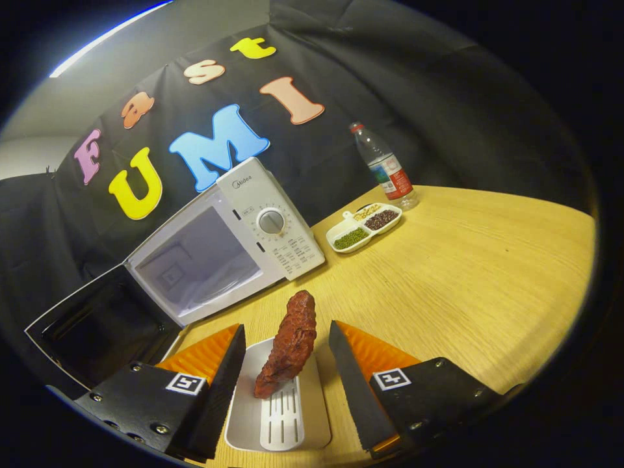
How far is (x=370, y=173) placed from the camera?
2.583ft

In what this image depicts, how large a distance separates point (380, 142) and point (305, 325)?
0.39 m

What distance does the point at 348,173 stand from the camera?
78.3 centimetres

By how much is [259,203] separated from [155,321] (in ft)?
1.33

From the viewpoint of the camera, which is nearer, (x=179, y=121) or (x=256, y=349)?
(x=256, y=349)

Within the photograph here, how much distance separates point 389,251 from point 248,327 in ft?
0.89

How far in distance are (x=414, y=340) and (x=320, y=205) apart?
69.2 centimetres

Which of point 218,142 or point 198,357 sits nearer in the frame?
point 198,357

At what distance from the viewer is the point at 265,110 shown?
0.70 meters

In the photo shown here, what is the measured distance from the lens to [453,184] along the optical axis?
681 millimetres

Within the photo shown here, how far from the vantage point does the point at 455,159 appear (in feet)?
1.93

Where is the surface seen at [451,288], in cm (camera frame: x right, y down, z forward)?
(14.1, 5.9, 17.3)

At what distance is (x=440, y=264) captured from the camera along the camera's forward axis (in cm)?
21.5

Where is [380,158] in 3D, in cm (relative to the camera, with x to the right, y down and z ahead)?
(13.4, -16.6, 37.1)

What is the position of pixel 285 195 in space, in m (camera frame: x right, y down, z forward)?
(-0.047, -0.080, 0.374)

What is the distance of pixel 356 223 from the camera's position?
450 mm

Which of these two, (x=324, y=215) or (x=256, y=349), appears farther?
(x=324, y=215)

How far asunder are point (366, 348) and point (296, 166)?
0.76 m

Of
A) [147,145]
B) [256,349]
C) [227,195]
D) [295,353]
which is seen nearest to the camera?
[295,353]

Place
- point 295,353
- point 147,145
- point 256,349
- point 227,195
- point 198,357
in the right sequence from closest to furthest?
point 198,357
point 295,353
point 256,349
point 227,195
point 147,145

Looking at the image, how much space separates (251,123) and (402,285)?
81.6 cm

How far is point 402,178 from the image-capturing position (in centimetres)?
37.9

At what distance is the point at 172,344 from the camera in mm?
337
